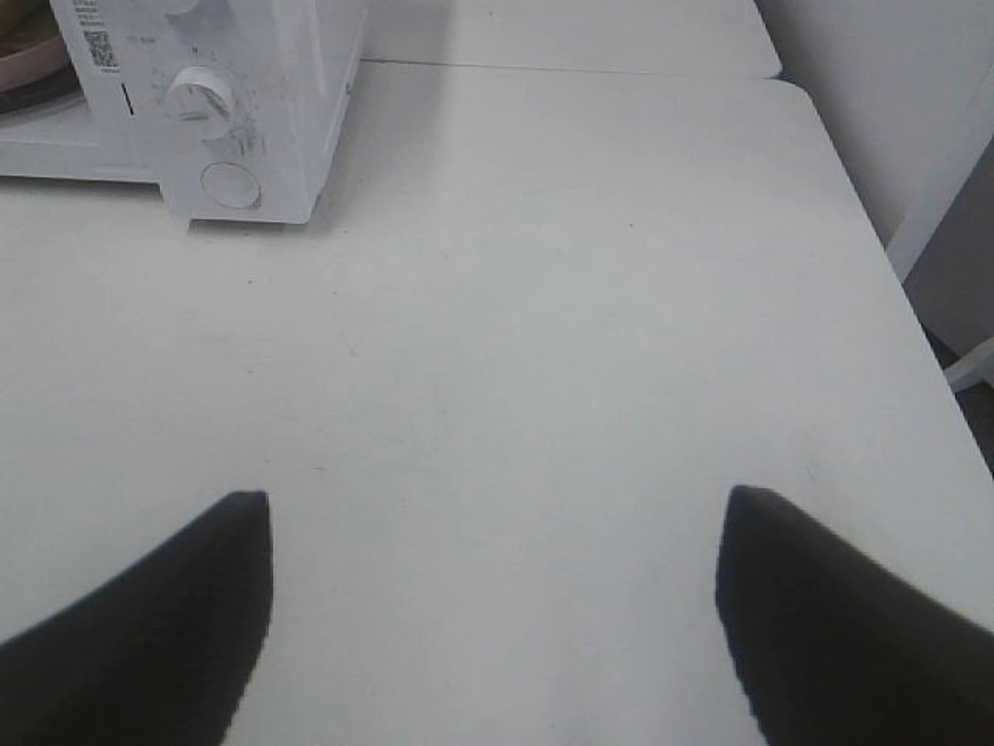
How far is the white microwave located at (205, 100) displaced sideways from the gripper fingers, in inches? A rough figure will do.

Left: 6 in

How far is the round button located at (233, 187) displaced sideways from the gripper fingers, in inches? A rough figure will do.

Left: 6 in

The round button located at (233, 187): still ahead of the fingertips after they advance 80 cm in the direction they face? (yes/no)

No

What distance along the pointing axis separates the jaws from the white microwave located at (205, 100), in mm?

355 mm

